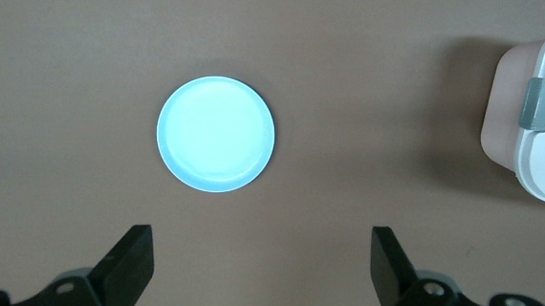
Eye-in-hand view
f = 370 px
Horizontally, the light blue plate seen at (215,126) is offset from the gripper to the left.
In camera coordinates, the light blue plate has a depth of 0.60 m.
